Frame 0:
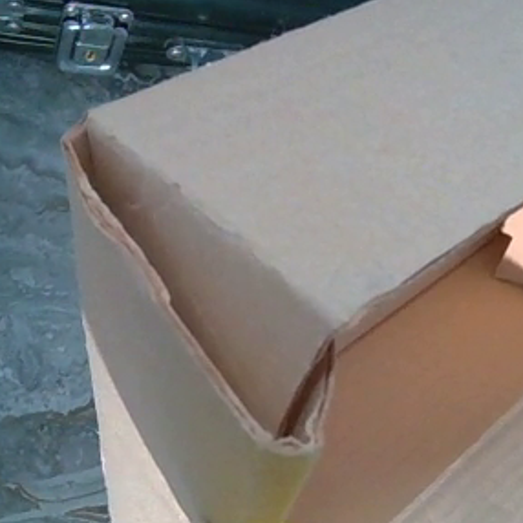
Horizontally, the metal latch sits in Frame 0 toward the left.
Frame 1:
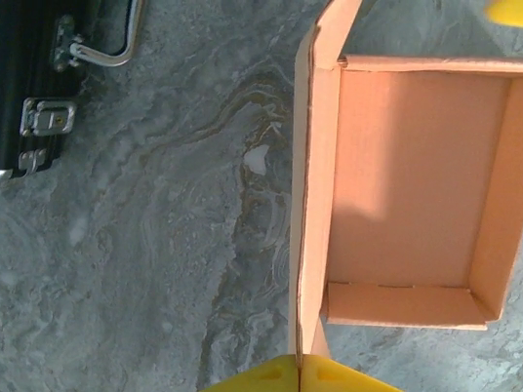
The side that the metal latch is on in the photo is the left.
